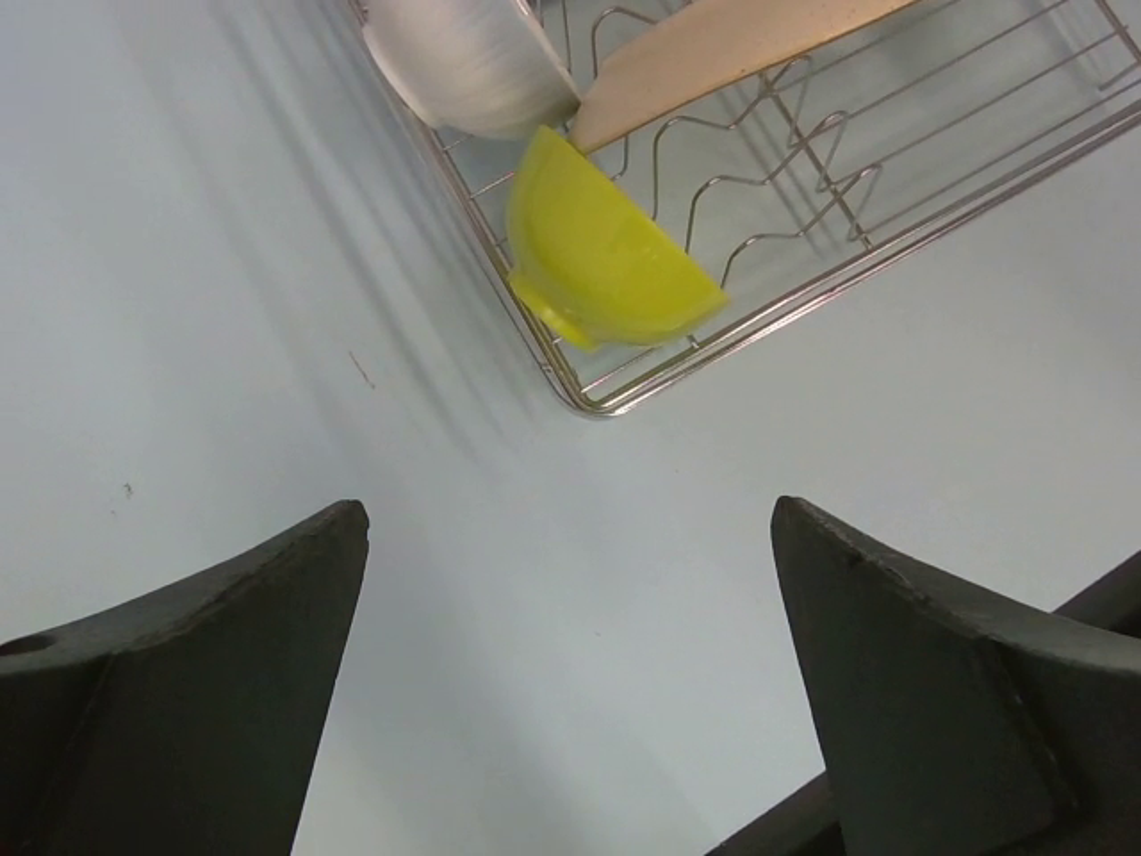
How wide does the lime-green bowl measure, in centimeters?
9.2

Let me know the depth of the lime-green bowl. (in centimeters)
26.6

